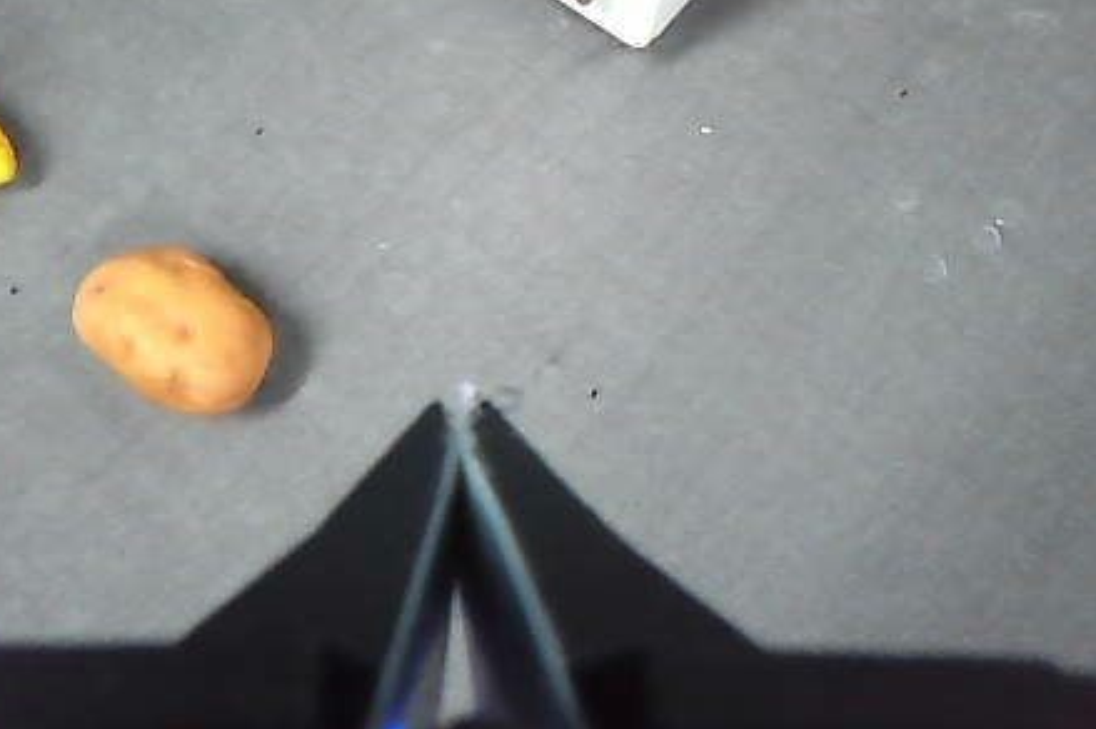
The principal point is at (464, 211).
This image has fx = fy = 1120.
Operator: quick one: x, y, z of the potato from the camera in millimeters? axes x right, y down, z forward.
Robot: (-130, 44, 480)
